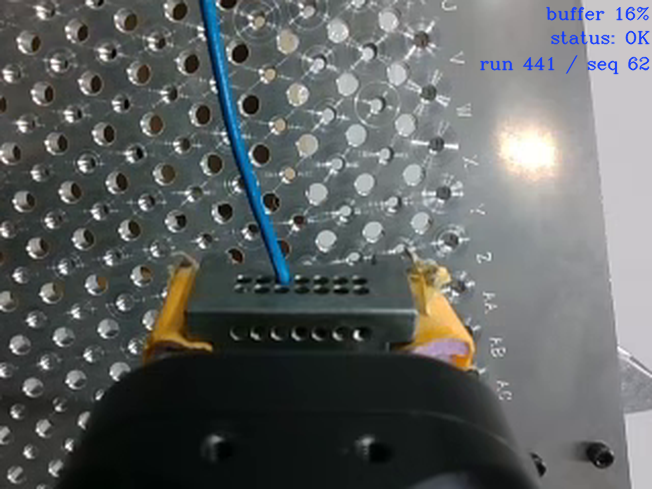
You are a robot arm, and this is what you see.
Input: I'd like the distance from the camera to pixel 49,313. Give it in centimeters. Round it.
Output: 27
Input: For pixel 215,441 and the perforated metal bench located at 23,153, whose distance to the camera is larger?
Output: perforated metal bench located at 23,153
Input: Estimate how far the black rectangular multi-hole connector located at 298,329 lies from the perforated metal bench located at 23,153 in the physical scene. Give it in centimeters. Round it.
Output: 19
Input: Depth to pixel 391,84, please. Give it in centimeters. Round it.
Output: 26
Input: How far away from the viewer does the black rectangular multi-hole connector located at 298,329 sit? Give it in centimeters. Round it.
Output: 11
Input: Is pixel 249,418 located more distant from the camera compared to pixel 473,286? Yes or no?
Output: no
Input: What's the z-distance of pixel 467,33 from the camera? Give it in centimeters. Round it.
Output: 25
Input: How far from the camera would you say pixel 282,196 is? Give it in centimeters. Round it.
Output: 27
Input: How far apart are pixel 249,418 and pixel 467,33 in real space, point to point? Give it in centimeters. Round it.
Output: 22
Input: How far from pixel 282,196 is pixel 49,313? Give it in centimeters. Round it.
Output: 12
